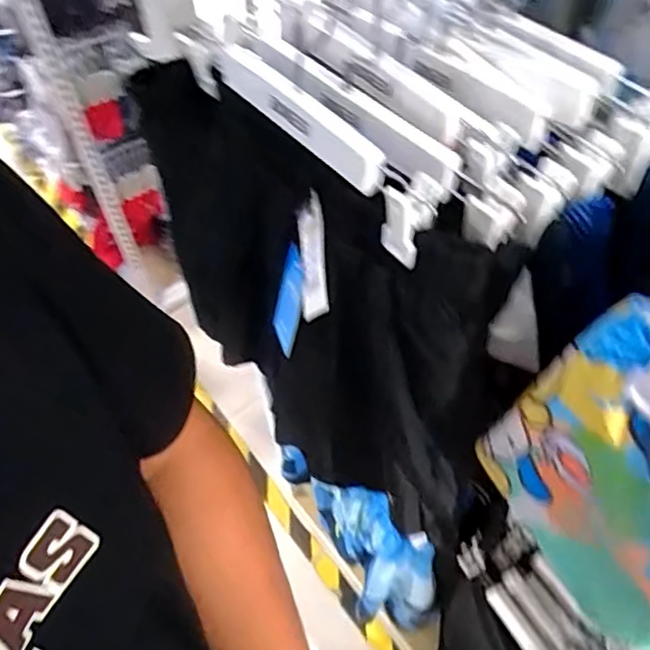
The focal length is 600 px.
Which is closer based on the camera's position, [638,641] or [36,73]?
[638,641]

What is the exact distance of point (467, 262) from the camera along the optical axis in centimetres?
34.7

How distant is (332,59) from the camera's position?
1.472 ft

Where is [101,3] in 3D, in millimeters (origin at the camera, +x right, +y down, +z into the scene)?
(-510, -733, 1361)

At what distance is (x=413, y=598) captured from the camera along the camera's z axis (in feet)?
3.326

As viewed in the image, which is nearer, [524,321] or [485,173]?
[485,173]

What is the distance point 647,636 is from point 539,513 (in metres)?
0.092

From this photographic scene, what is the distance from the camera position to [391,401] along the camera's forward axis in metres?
0.464

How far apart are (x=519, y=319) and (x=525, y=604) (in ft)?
1.663

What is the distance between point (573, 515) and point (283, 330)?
26.6cm

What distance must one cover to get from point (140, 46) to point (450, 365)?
136.0cm

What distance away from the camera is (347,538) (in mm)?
1197

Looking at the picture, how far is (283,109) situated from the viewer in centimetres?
39.9

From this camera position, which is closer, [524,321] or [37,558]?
[37,558]

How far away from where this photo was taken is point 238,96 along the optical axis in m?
0.442

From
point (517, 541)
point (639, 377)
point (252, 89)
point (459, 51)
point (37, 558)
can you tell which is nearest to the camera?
point (37, 558)

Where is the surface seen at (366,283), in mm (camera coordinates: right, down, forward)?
(30, -30, 432)

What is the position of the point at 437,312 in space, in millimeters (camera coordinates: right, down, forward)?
(71, -8, 376)

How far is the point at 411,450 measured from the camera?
18.66 inches

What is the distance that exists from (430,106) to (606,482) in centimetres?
25.3

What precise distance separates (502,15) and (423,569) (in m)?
0.755

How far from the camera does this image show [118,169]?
1713 millimetres

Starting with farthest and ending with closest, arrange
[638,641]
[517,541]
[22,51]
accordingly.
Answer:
[22,51] → [517,541] → [638,641]
